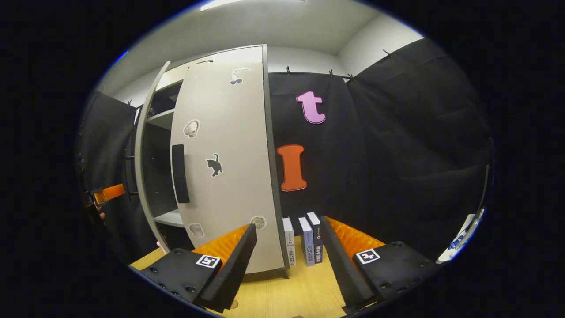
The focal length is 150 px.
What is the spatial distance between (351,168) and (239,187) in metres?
0.869

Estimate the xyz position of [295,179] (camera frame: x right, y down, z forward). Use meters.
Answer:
(0.090, 0.133, 0.964)

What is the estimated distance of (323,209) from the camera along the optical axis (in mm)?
948

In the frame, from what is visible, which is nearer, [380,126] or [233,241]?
[233,241]

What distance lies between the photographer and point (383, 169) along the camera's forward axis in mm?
806

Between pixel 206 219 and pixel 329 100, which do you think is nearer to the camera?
pixel 206 219

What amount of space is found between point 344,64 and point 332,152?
137.7cm

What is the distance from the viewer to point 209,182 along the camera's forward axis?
0.338 m

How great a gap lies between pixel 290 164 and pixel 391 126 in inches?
30.45

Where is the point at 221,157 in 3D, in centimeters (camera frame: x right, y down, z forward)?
(-16.0, -1.4, 34.7)

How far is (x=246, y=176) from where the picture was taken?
1.178ft

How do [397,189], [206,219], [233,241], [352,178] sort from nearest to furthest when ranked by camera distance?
[233,241] → [206,219] → [397,189] → [352,178]

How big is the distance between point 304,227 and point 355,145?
779 mm

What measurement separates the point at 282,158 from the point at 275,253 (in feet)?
2.295

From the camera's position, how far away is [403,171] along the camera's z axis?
0.648 metres

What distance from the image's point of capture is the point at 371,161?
91.4 cm

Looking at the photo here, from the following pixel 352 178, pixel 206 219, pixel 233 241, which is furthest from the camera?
pixel 352 178

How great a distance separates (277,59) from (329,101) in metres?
0.817

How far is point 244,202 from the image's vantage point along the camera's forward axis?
0.356 m

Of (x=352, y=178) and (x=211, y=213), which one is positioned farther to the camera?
(x=352, y=178)

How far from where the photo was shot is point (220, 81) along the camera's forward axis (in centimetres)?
35.4

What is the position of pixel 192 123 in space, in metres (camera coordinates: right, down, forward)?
(-0.259, -0.129, 0.332)

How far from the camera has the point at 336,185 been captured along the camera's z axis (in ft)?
3.148
